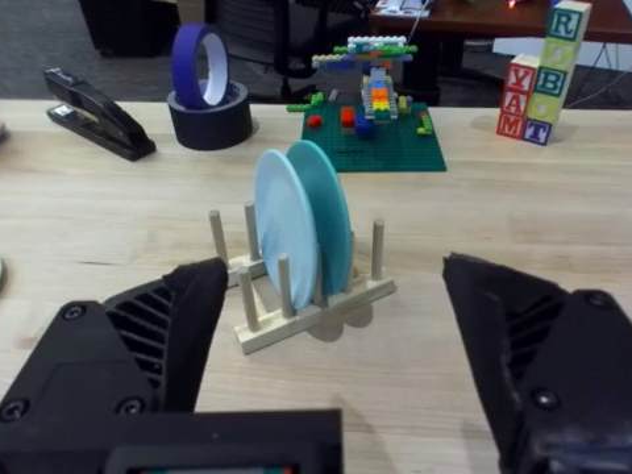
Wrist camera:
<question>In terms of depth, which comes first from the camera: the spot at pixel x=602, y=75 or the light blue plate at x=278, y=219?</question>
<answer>The light blue plate at x=278, y=219</answer>
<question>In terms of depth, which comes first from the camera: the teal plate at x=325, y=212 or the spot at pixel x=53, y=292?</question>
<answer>The teal plate at x=325, y=212</answer>
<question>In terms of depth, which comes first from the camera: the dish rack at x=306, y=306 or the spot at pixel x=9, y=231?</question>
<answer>The dish rack at x=306, y=306</answer>
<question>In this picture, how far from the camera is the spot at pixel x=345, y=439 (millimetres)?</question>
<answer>About 299mm</answer>
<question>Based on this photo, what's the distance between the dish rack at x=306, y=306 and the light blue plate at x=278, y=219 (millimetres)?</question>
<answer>About 67mm</answer>
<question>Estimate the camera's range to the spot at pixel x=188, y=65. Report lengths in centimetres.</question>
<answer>About 50.2cm</answer>
